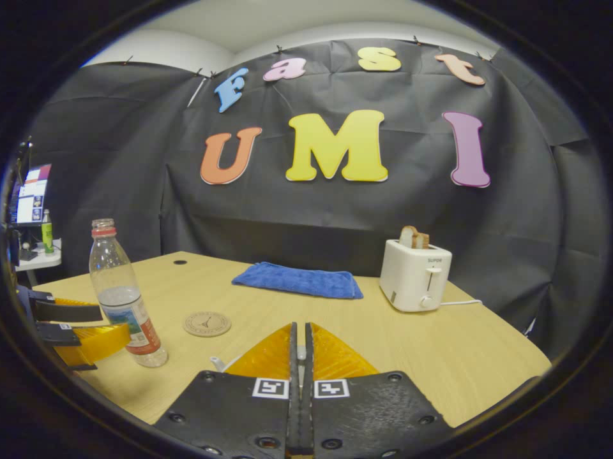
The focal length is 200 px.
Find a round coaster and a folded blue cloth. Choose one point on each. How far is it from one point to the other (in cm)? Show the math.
Round coaster: at (207, 324), depth ≈ 31.6 cm
Folded blue cloth: at (295, 280), depth ≈ 56.6 cm
Offset across the image ≈ 16.3 cm
Depth offset = 56.6 - 31.6 = 25.0 cm
Straight-line distance = sqrt(offset across the image^2 + depth offset^2) = sqrt(16.3^2 + 25.0^2) = 29.8 cm
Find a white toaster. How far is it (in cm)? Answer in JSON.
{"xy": [414, 275], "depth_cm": 38.8}
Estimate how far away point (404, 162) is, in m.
0.554
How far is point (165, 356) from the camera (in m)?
0.188
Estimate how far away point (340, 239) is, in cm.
66.4
